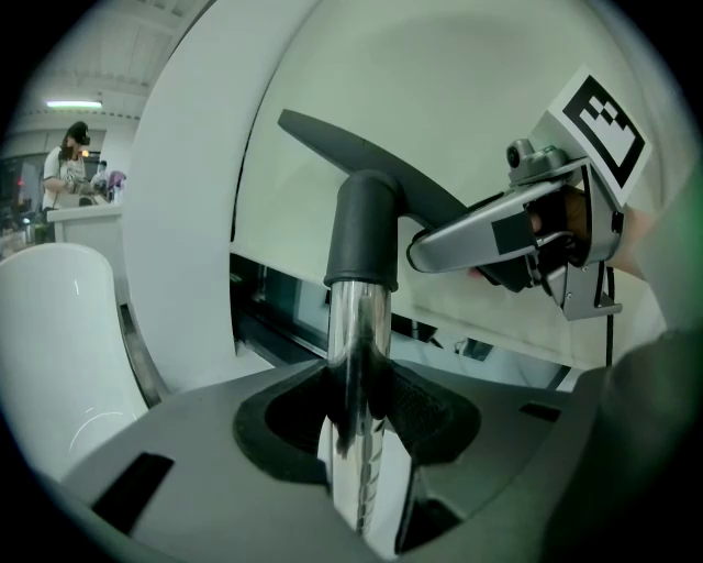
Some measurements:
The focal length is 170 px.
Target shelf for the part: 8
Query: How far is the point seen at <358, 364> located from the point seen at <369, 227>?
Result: The distance is about 7.2cm.
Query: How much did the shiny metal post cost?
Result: I can't tell that from the photo.
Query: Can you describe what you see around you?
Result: A shiny metal post with a black sleeve stands in the middle, with a dark, blade-like piece extending from behind it. On the right, a hand is holding a grey device that has a black-and-white square marker on it. A glossy white curved surface is on the left, and a person in a dark cap stands in the background.
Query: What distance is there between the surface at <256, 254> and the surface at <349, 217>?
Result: It's about 26.4cm.
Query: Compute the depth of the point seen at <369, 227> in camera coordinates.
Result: About 8.7cm from the camera.
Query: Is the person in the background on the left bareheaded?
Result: No, the person is wearing a dark cap.
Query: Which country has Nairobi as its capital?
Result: Nairobi is the capital of Kenya.
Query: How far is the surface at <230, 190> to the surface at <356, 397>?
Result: 37.5cm or so.
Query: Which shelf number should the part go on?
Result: The part should go on shelf 8.
